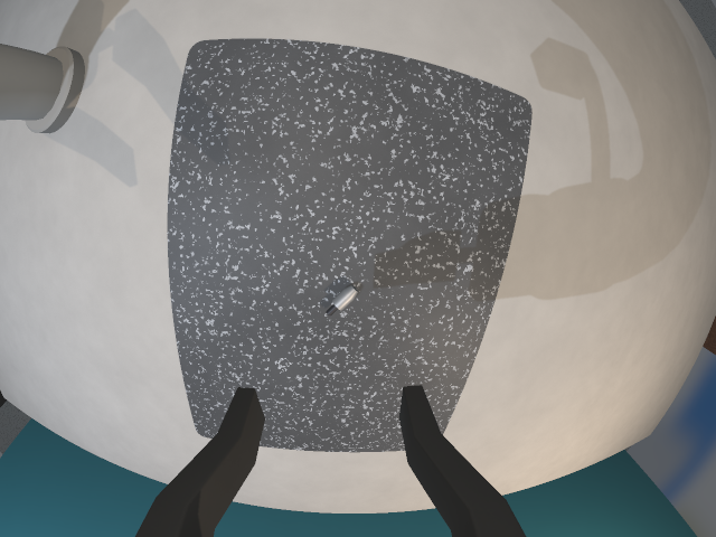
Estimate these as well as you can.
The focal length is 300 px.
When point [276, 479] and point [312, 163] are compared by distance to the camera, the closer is point [312, 163].
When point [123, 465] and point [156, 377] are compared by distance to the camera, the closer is point [156, 377].
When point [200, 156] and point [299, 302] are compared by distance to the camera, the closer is point [200, 156].
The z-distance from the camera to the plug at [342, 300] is 0.233 m.
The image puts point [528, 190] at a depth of 0.235 m.
